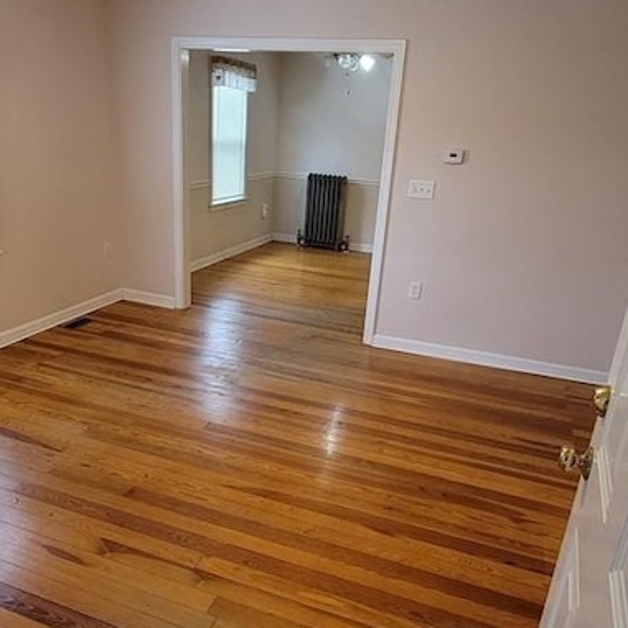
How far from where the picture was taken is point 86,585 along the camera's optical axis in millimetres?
1766

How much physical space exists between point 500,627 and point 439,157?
278cm

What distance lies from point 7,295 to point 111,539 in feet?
7.50

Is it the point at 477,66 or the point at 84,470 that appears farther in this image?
the point at 477,66

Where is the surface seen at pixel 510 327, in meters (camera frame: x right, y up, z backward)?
(1.33, -0.10, -3.85)

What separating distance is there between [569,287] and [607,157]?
804 mm

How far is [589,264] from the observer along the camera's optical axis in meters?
3.60

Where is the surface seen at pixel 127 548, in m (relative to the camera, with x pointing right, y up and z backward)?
(-0.68, -0.85, -1.94)

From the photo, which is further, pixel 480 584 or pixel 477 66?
pixel 477 66

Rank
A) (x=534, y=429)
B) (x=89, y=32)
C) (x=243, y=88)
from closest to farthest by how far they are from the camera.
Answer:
(x=534, y=429) → (x=89, y=32) → (x=243, y=88)

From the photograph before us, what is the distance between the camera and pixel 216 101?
5865 millimetres

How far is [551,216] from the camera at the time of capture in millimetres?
3590

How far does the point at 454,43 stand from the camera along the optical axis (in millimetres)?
3475

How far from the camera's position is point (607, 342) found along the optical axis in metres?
3.68

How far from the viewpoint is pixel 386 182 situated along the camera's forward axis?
12.5ft

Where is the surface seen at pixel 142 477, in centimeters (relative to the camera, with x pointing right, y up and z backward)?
(-75, -72, -235)

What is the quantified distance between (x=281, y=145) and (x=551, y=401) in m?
5.22

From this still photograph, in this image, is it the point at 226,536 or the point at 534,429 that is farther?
the point at 534,429

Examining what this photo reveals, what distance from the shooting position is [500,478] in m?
2.59

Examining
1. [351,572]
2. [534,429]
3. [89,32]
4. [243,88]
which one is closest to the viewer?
[351,572]

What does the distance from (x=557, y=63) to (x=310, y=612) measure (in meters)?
3.23

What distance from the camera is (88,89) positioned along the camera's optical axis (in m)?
4.01

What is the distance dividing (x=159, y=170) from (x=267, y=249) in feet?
9.70
